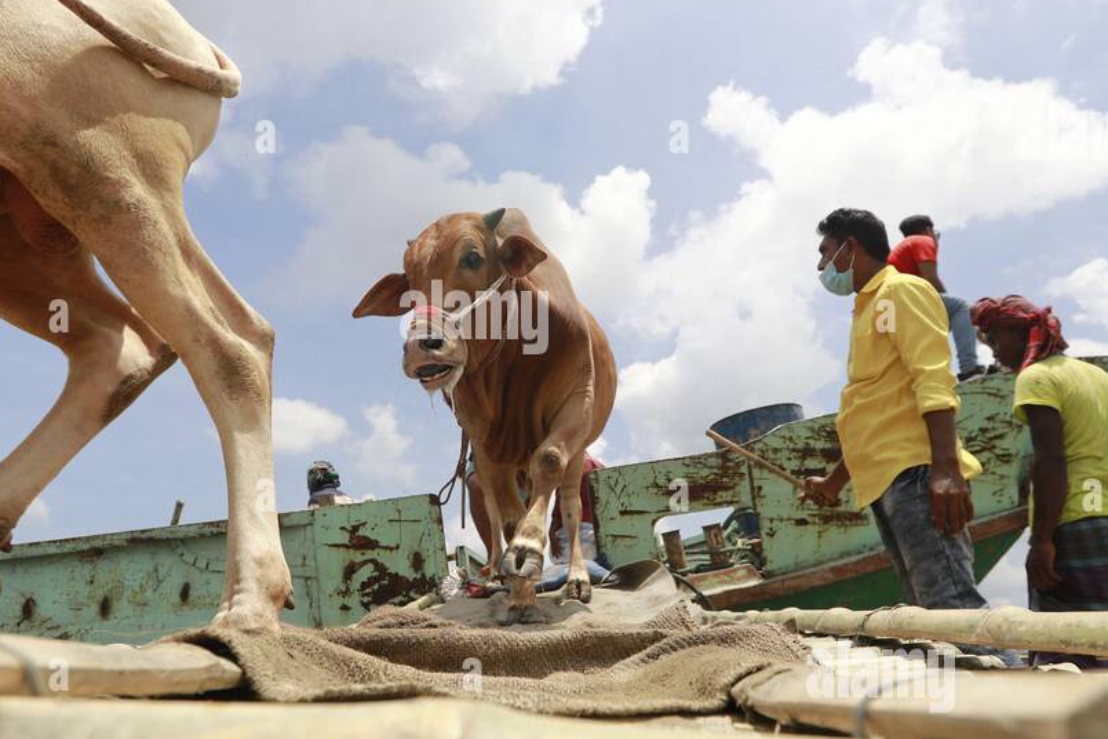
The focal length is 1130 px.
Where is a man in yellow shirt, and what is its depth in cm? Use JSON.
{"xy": [897, 414], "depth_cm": 366.1}
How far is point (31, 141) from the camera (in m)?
2.686
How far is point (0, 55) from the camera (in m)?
2.677
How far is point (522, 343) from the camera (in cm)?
459.4
